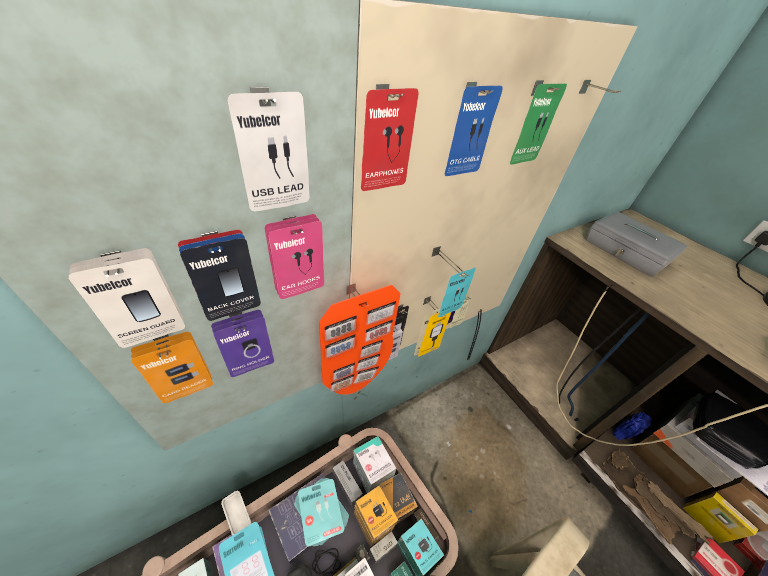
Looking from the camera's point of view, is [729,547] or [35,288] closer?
[35,288]

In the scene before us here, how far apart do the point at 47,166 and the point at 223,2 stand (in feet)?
0.901

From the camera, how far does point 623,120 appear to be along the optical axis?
963 millimetres

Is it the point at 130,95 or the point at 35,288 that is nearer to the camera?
the point at 130,95

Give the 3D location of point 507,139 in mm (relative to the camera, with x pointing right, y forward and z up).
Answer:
(280, 737, 336)

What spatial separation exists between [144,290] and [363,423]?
1.145 meters

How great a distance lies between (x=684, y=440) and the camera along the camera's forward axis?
3.519 feet

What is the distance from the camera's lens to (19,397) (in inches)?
21.52

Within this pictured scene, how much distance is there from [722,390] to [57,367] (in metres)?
2.096

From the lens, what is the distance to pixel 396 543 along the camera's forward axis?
78.4 centimetres

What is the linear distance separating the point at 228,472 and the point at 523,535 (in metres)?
1.072

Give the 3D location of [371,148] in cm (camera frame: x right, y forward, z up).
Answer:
(-2.0, 53.2, 22.8)

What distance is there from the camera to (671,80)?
0.960 metres

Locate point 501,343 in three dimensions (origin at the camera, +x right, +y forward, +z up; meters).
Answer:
(0.598, 1.656, -0.282)

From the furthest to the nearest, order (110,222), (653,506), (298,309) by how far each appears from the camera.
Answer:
(653,506)
(298,309)
(110,222)

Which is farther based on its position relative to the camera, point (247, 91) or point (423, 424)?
point (423, 424)

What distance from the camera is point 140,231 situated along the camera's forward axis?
0.468 meters

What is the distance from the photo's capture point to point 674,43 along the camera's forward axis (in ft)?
2.805

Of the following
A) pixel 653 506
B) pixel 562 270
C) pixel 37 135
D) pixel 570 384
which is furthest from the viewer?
pixel 570 384

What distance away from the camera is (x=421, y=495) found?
86.3 centimetres

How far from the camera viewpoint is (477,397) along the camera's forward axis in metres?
1.576

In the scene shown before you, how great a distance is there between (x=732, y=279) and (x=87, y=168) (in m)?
1.697

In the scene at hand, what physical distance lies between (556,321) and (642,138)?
1.064 m
